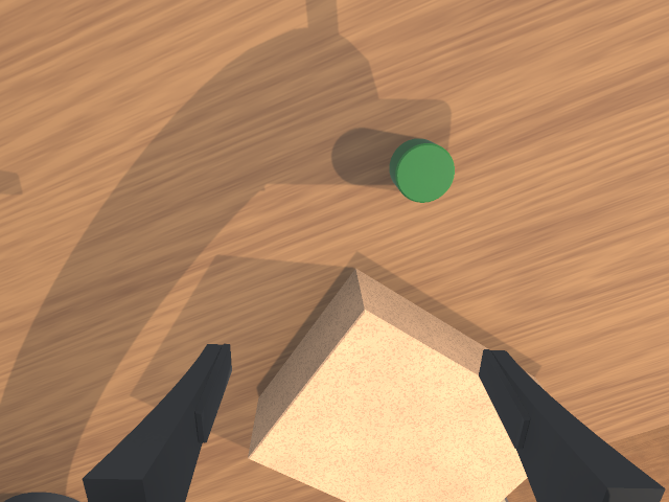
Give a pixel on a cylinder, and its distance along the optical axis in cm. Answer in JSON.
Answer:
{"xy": [421, 169], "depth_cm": 22.5}

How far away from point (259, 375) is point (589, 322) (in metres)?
0.233

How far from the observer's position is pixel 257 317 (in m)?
0.280

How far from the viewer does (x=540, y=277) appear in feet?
0.911

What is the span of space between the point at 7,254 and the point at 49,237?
0.029 metres

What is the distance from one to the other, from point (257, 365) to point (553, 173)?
22.8 cm

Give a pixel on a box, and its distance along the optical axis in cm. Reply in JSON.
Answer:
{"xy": [385, 407], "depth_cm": 24.4}

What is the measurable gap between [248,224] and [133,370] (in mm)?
137

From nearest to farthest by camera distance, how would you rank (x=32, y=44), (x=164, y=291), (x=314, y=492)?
(x=32, y=44)
(x=164, y=291)
(x=314, y=492)

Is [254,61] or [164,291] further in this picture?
[164,291]

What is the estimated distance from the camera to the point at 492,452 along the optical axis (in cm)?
26.1

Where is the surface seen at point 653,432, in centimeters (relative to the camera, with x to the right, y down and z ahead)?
(107.3, 60.9, 141.4)

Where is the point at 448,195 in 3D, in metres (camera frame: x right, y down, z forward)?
(0.069, -0.034, 0.254)

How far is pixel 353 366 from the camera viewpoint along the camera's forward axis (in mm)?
232

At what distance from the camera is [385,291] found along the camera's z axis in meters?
0.265

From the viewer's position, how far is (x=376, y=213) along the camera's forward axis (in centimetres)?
25.6

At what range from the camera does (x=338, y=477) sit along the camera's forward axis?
263 millimetres

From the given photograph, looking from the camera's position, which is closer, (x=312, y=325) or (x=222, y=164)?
(x=222, y=164)

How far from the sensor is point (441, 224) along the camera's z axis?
26.1 centimetres
